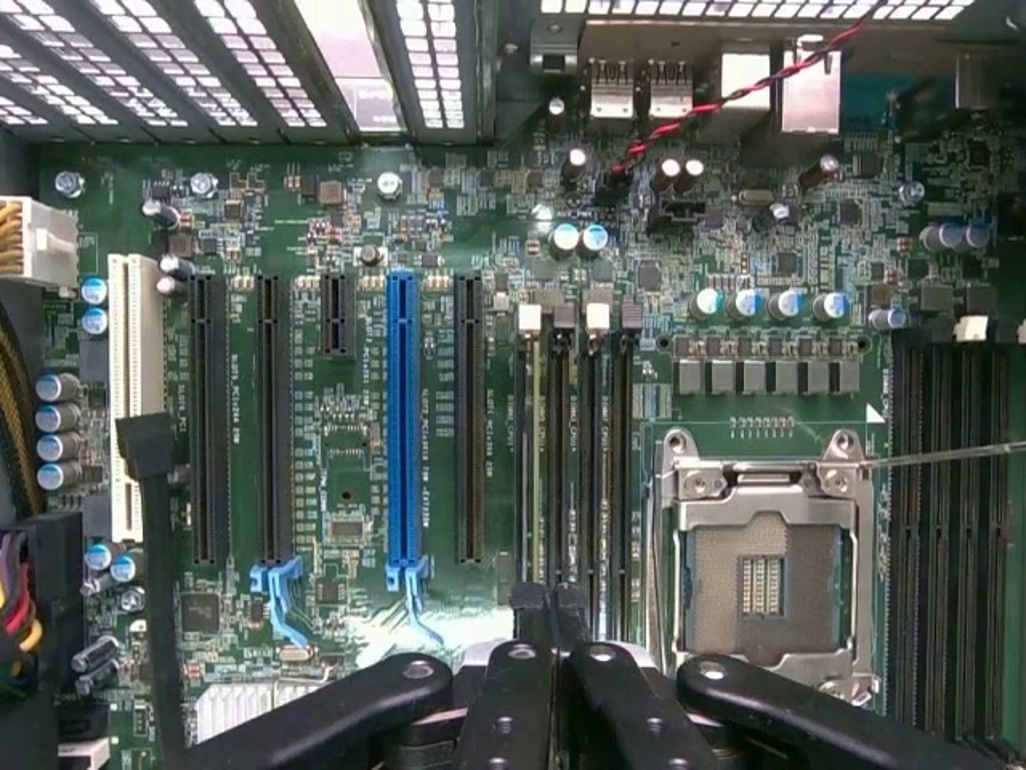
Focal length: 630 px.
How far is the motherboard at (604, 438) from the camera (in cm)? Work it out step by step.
Actual size ≈ 30.6 cm
Endpoints: (79, 457), (1010, 424)
Size in the image = √((1010 - 79)² + (457 - 424)²) = 932 px
Depth = focal length × actual size / size in the image = 630 × 30.6 / 932 = 20.7 cm
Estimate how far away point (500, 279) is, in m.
0.203
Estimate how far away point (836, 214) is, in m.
0.207
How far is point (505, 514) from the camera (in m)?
0.205
